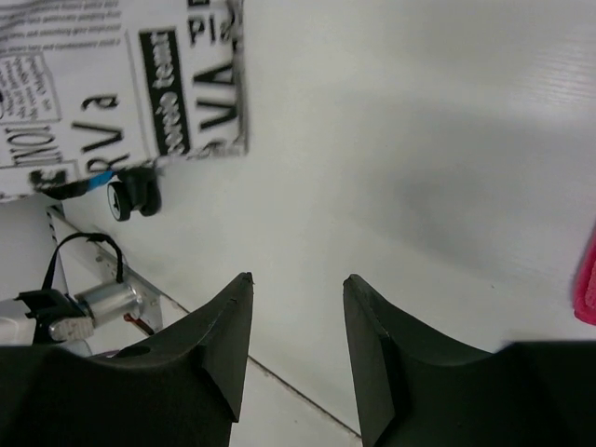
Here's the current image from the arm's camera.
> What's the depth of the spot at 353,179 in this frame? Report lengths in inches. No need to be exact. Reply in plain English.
About 12 inches from the camera.
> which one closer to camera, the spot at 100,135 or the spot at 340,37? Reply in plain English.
The spot at 340,37 is nearer the lens.
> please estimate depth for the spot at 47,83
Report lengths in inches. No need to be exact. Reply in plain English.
Approximately 12 inches.
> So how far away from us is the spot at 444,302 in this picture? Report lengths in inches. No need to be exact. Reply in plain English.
Maybe 11 inches.
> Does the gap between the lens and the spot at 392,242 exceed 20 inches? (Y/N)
N
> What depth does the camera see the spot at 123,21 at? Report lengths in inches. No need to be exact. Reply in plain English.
It's roughly 12 inches from the lens.
